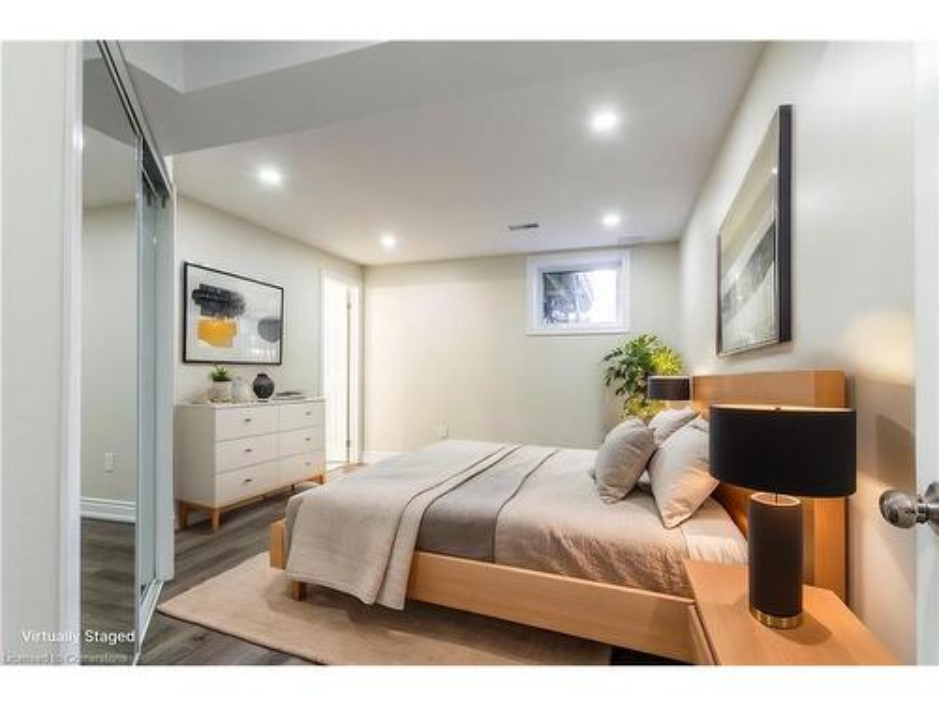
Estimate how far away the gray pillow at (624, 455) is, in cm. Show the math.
Edges: (645, 422), (602, 500)
Physical size ~ 41.5 cm
Apparent size = sqrt((645 - 602)**2 + (500 - 422)**2) = 89 px
Focal length ~ 430 px
Depth = focal length * physical size / apparent size = 430 * 41.5 / 89 = 200.5 cm
